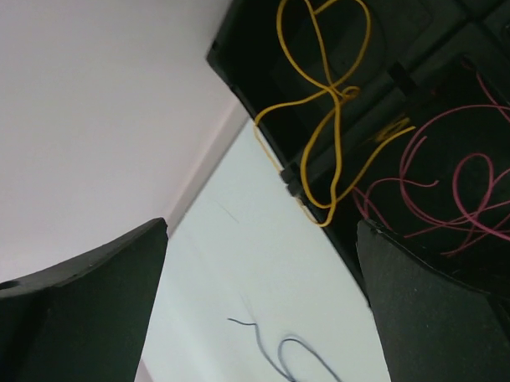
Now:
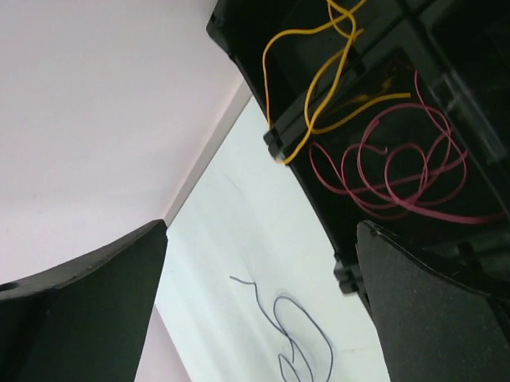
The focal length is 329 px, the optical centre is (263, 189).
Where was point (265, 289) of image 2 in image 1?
[269, 330]
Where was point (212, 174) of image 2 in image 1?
[205, 205]
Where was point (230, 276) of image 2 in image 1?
[226, 317]
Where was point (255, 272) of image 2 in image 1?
[257, 313]
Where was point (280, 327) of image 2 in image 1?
[285, 371]
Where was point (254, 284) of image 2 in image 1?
[254, 325]
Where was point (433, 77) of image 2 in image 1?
[509, 90]
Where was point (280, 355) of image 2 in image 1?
out of view
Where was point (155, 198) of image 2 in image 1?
hidden
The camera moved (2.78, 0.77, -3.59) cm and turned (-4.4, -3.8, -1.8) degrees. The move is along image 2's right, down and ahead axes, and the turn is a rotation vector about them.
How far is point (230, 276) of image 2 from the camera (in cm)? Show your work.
Match in image 1: (226, 317)
Lens distortion: small
With the camera's turn undone = (226, 317) rotated by (4.4, 3.8, 1.8) degrees = (245, 287)
Disparity in x = 245 − 230 = 15 px
Pixels from centre = 245 − 263 = -18 px
Depth = (focal length × move right − pixels from centre × move ahead) ÷ disparity = (329 × 2.78 − (-18) × (-3.59)) ÷ 15 = (914.62 − 64.62) ÷ 15 = 850 ÷ 15 = 56.7 cm
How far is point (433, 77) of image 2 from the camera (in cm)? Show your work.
Match in image 1: (509, 90)
Lens distortion: small
With the camera's turn undone = (509, 90) rotated by (4.4, 3.8, 1.8) degrees = (556, 64)
Disparity in x = 556 − 433 = 123 px
Pixels from centre = 556 − 263 = 293 px
Depth = (focal length × move right − pixels from centre × move ahead) ÷ disparity = (329 × 2.78 − 293 × (-3.59)) ÷ 123 = (914.62 − (-1051.87)) ÷ 123 = 1966.49 ÷ 123 = 16.0 cm
